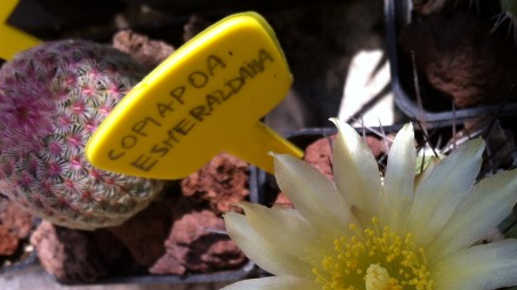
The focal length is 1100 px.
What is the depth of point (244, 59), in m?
0.206
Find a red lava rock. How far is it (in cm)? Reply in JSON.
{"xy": [463, 58], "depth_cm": 24.5}
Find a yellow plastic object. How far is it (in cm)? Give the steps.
Pixel: (201, 105)
Edge pixels: (98, 167), (283, 55)
Apparent size = √((283 - 98)² + (167 - 55)²) = 216 px
Physical size ≈ 4.2 cm
Distance from the camera = focal length · physical size / apparent size = 1100 · 4.2 / 216 = 21.4 cm
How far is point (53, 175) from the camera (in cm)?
25.1
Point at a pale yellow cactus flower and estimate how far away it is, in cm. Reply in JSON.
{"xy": [390, 265], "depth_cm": 19.9}
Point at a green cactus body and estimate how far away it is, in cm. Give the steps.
Pixel: (59, 134)
Edge pixels: (41, 45), (80, 227)
Apparent size = √((80 - 41)² + (227 - 45)²) = 186 px
Physical size ≈ 4.3 cm
Distance from the camera = focal length · physical size / apparent size = 1100 · 4.3 / 186 = 25.4 cm
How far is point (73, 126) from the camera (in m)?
0.248
